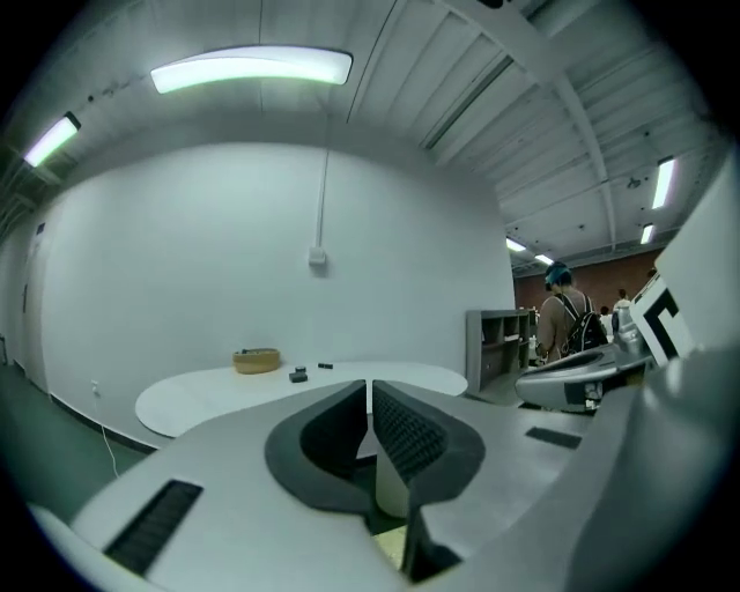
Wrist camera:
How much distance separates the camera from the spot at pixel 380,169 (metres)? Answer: 1.054 m from the camera.
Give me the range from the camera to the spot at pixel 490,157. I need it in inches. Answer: It's about 55.0 in away.
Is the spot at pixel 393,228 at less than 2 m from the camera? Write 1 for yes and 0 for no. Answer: 1
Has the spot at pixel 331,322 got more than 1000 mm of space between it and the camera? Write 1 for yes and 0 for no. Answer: 0
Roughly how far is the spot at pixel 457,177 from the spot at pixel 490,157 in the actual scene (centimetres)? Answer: ~62.6 cm
